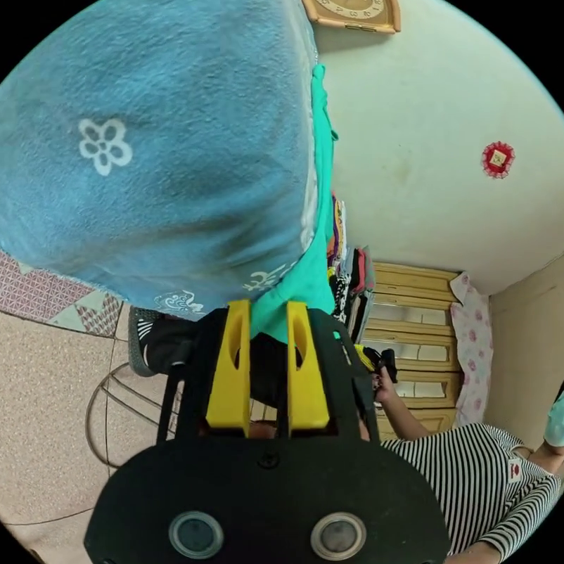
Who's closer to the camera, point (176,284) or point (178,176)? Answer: point (178,176)
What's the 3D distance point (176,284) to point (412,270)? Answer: 110.6 in
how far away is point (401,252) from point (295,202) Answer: 99.9 in
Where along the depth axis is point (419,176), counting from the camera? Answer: 46.8 in
